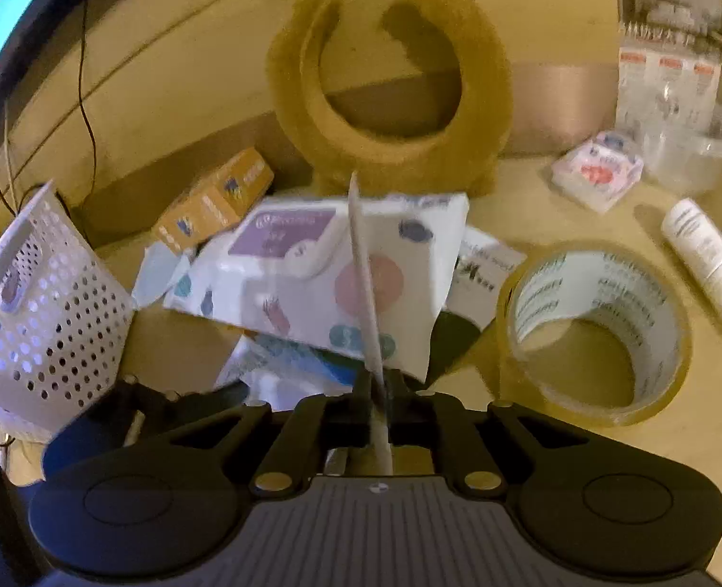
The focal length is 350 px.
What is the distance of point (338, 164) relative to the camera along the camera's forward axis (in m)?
0.264

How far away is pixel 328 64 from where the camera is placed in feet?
0.773

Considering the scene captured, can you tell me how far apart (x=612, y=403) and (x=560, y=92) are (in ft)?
0.758

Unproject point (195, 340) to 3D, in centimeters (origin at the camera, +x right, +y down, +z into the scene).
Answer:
(-13.3, 3.8, 26.3)

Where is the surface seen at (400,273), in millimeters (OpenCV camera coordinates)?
(22, -12, 203)

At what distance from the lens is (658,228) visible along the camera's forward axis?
7.44 inches

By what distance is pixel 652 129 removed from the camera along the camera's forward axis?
0.181m

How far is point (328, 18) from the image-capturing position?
0.194m

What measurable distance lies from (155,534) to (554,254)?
16.6cm

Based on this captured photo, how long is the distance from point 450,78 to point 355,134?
8.9 cm

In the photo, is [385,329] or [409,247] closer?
[385,329]

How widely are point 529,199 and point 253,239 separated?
0.699 feet

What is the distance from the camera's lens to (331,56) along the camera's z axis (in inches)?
9.08

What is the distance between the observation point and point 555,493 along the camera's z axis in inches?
1.85

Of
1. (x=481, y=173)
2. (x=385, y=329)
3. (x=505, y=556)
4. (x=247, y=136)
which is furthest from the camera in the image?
(x=247, y=136)

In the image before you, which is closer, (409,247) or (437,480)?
(437,480)

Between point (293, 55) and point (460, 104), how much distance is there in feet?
0.396

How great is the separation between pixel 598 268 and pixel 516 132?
17.1 centimetres

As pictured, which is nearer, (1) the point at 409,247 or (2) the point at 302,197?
(1) the point at 409,247

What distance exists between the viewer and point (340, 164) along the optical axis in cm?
26.3

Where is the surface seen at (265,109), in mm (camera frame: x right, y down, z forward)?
(-86, -161, 275)

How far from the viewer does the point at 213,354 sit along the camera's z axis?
24.8cm

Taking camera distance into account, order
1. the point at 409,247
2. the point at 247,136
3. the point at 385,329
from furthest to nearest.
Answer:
1. the point at 247,136
2. the point at 409,247
3. the point at 385,329
